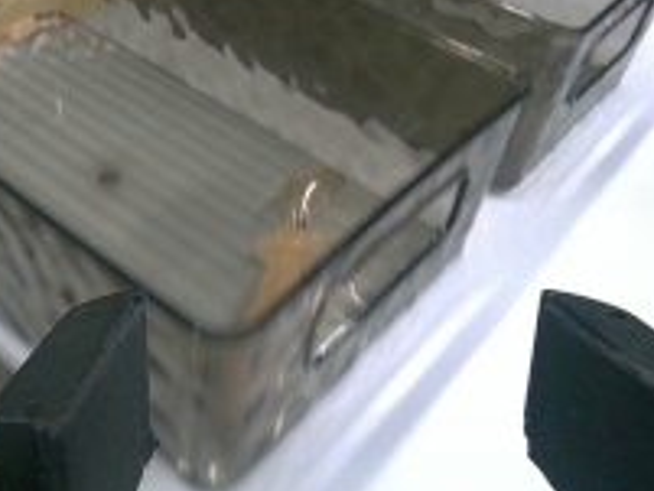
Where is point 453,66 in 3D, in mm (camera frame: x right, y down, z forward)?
(44, -62, 256)

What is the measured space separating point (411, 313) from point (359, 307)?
55 mm

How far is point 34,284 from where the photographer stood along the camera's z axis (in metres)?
0.193

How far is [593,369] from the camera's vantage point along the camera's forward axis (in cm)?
8.5

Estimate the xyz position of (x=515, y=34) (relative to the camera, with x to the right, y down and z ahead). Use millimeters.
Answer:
(70, -79, 278)

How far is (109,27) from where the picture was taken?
1.183 feet

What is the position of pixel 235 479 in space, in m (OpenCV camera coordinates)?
(-0.027, 0.069, 0.203)

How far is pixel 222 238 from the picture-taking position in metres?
0.276

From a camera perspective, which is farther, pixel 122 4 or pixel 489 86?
pixel 122 4

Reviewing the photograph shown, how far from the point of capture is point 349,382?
23.8cm

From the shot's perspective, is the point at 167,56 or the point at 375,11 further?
the point at 167,56

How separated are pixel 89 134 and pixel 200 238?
80 millimetres

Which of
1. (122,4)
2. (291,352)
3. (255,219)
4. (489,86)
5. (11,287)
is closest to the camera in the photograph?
(291,352)

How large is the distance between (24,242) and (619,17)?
0.825 ft

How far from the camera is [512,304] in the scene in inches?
10.83

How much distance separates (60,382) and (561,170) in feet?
1.005

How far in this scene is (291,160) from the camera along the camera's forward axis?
0.316 m

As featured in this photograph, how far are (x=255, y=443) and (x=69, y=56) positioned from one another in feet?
0.778

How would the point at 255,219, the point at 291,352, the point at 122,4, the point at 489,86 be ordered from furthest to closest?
the point at 122,4, the point at 255,219, the point at 489,86, the point at 291,352

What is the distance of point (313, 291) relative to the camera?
17.0 centimetres

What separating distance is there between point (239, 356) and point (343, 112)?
0.164 m

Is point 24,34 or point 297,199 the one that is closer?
point 297,199

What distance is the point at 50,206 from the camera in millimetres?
273
